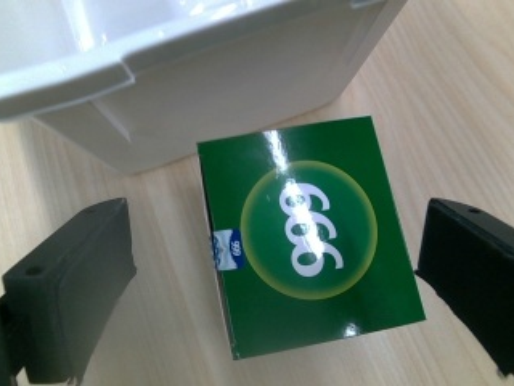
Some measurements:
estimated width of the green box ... 0.073 metres.
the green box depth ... 0.133 metres.
